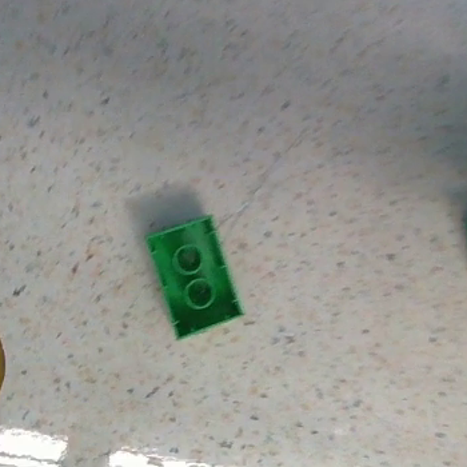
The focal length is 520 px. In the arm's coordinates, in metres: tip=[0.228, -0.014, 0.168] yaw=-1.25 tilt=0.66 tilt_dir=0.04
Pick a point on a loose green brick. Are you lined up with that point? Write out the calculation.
Loose green brick: pixel (194, 275)
Going straight down, the gripper lands at: (191, 281)
Offset right in the image: about 0.002 m
Offset up in the image: about 0.003 m
Image right, in the arm's axes = (cos(yaw), sin(yaw)) = (cos(-1.25), sin(-1.25)) = (0.315, -0.949)
Image up, in the arm's axes = (-sin(yaw), cos(yaw)) = (0.949, 0.315)
Move = offset right * image right + offset up * image up = 0.002 * (0.315, -0.949) + 0.003 * (0.949, 0.315) = (0.003, -0.001) m
Target = tip + move = (0.228, -0.014) + (0.003, -0.001) = (0.231, -0.015) m
Length of the move = sqrt(0.003^2 + (-0.001)^2) = 0.003 m
Lined up (within 0.02 m)? 0.003 < 0.02, so yes
